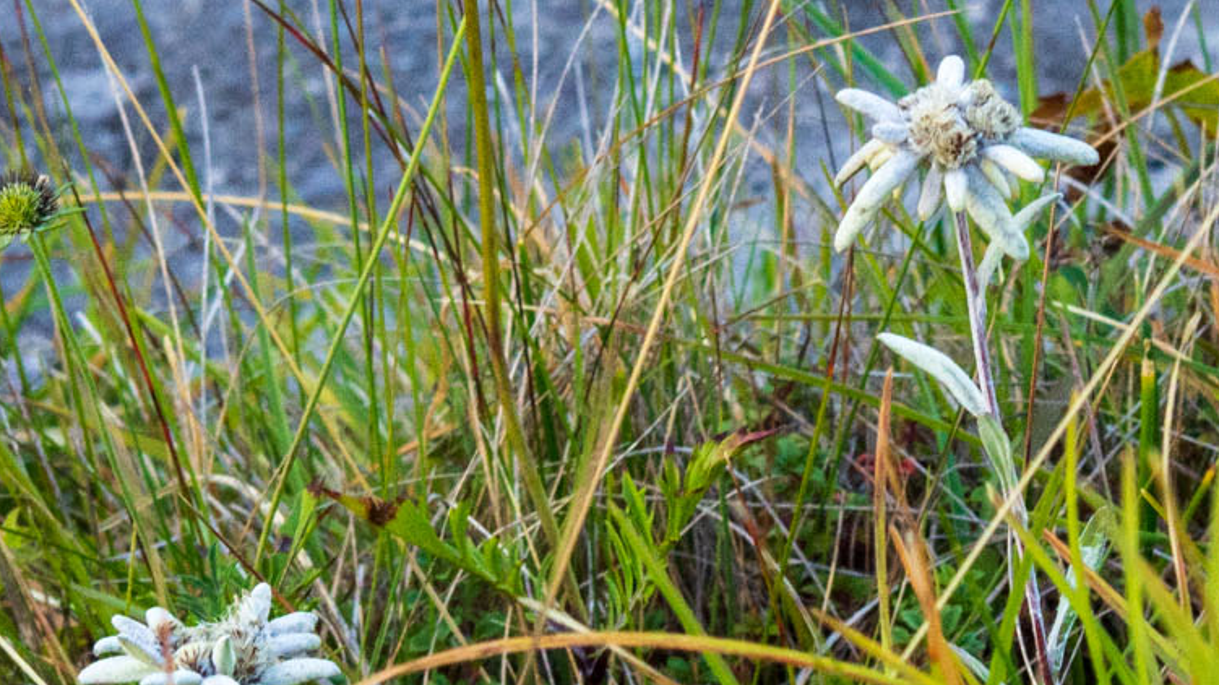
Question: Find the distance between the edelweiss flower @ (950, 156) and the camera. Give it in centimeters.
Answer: 54.7cm

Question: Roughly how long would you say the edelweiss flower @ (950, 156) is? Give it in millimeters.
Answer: 44mm

